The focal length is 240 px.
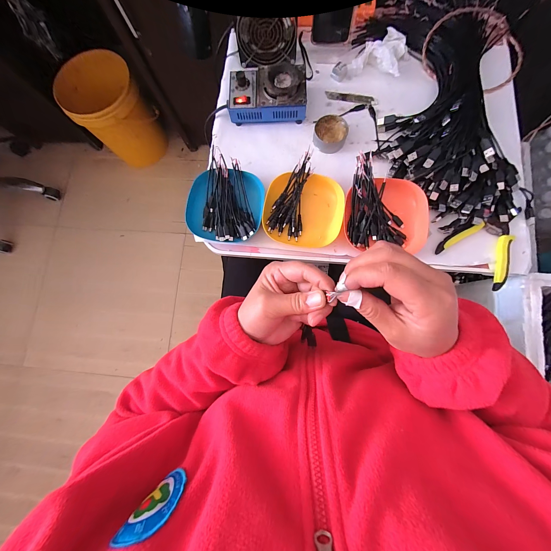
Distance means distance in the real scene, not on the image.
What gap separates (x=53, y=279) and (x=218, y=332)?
4.003 ft

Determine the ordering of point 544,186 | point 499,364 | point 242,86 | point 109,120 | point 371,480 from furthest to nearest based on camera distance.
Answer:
1. point 109,120
2. point 544,186
3. point 242,86
4. point 499,364
5. point 371,480

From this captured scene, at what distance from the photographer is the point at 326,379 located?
0.820ft

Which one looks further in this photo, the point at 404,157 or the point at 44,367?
the point at 44,367

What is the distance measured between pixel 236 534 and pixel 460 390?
0.655 ft

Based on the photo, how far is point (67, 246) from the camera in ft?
3.559

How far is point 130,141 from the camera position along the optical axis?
938 millimetres

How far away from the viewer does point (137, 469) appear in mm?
196

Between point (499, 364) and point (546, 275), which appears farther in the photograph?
point (546, 275)

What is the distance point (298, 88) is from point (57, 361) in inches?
52.39

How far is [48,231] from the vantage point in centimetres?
108.2

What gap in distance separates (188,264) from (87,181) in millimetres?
615

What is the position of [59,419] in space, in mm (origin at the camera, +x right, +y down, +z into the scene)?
(-885, 588, 967)

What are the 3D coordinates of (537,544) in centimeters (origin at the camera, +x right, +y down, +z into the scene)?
(15.2, 15.6, 13.7)

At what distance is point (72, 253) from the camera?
3.534 ft

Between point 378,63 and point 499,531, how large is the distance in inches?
26.96

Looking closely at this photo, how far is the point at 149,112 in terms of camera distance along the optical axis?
932mm

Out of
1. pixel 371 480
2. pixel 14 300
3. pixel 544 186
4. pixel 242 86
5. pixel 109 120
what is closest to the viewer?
pixel 371 480

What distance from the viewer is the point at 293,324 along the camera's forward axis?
27.1cm

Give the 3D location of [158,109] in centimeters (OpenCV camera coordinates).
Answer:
(-47.0, -66.7, 94.7)

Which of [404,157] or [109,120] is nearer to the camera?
[404,157]

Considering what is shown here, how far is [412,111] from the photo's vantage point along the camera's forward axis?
1.539 feet

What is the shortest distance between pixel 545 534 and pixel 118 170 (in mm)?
1435
